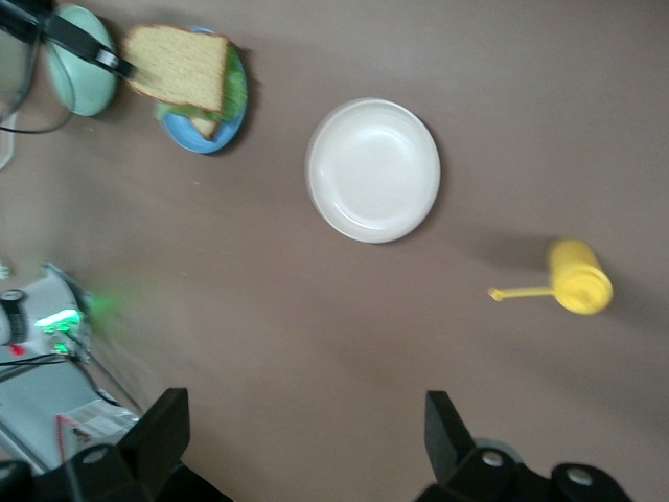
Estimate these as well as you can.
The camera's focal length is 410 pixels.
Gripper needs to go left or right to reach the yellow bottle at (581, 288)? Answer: Right
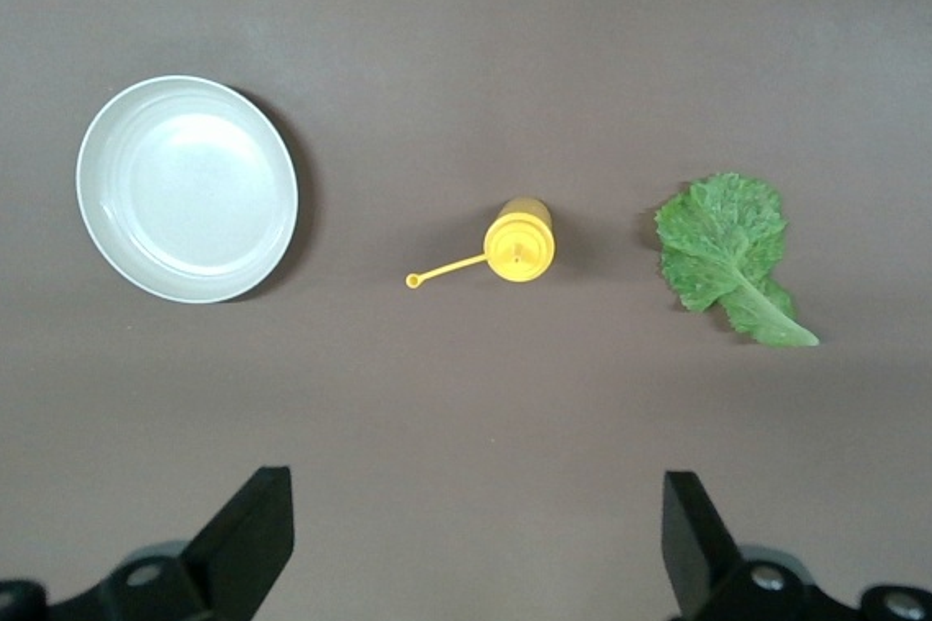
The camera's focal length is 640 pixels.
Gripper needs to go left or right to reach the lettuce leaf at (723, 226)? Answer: Right
